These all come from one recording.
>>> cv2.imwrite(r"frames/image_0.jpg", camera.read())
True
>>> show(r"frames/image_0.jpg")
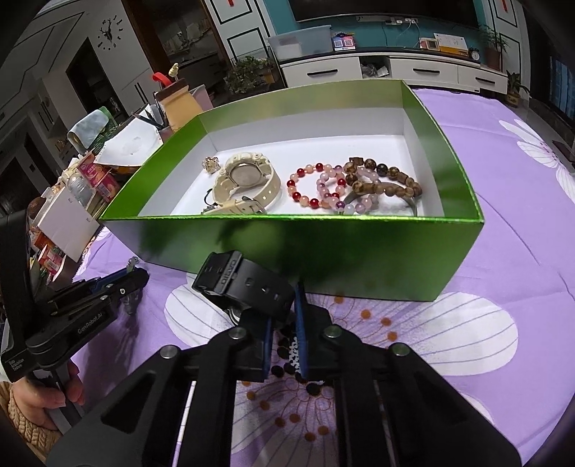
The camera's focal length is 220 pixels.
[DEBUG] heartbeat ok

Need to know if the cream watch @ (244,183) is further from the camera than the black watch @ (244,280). yes
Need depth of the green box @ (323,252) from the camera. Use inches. The range from the camera to the green box @ (323,252) is 3.7 in.
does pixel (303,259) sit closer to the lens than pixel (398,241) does no
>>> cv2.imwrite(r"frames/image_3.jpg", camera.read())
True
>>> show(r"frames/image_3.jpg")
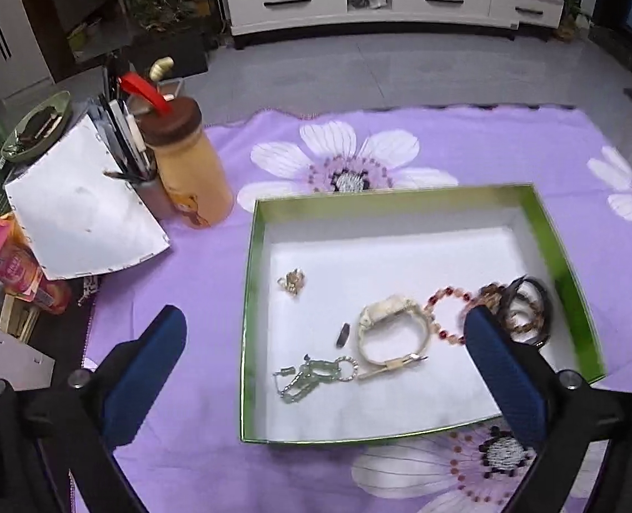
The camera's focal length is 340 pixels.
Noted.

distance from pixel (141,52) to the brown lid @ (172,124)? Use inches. The actual distance between pixel (141,52) and the brown lid @ (172,124) is close to 59.0 in.
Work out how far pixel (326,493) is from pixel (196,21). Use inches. Straight-line distance, pixel (326,493) to pixel (196,21): 72.6 in.
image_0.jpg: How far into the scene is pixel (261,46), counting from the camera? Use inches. The depth of pixel (261,46) is 56.5 in.
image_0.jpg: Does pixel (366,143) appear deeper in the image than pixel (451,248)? yes
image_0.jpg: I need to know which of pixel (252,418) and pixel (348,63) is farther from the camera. Of the two, pixel (252,418) and pixel (348,63), the farther is pixel (348,63).
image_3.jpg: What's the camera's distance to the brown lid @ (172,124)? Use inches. The depth of the brown lid @ (172,124) is 10.7 in.
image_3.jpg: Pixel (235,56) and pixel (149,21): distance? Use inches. Measured in 3D, the distance from pixel (235,56) to pixel (149,21) is 21.4 in.
